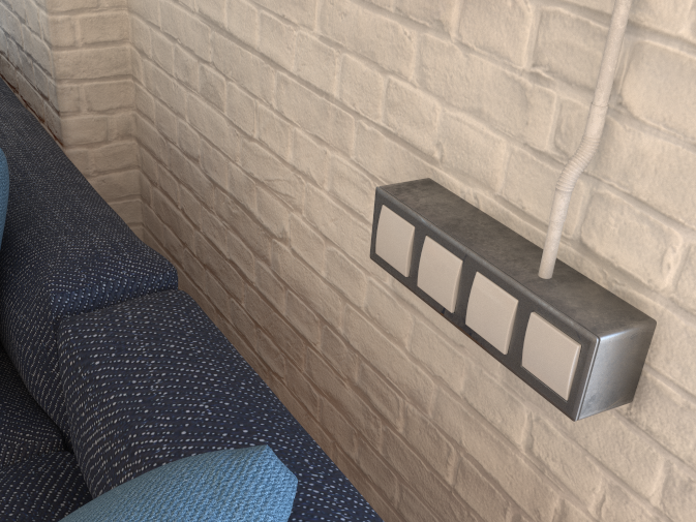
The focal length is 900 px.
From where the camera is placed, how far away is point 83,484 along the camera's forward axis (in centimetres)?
131

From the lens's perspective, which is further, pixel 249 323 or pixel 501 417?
pixel 249 323

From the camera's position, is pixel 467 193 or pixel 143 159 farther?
pixel 143 159

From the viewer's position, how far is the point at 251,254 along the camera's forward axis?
1.76 meters

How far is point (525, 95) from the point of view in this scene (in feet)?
3.35

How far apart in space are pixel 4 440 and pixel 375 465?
599 mm

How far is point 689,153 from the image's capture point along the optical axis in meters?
0.84

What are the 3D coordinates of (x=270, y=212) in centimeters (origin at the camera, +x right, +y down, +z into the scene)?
(-14, -8, 165)

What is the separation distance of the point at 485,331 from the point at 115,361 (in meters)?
0.50

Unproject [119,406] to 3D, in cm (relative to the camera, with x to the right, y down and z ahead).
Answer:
(-29, 18, 112)

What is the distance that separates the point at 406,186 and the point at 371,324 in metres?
0.30

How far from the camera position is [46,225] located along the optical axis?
1.49 m

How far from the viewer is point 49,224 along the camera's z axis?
1486mm

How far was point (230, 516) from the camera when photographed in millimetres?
827

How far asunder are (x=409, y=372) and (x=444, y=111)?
0.39 m

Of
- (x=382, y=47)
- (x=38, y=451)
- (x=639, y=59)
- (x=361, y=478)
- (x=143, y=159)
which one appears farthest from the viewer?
(x=143, y=159)

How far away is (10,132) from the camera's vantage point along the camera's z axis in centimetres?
183

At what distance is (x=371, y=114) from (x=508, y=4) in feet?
1.03

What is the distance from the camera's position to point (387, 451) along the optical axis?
1422 millimetres

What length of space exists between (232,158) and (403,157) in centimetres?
59

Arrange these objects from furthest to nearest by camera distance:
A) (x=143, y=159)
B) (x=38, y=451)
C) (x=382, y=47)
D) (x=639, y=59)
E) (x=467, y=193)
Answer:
1. (x=143, y=159)
2. (x=38, y=451)
3. (x=382, y=47)
4. (x=467, y=193)
5. (x=639, y=59)

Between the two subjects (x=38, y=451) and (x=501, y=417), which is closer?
(x=501, y=417)

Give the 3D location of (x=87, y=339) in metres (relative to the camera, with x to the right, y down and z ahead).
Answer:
(-0.36, 0.11, 1.23)
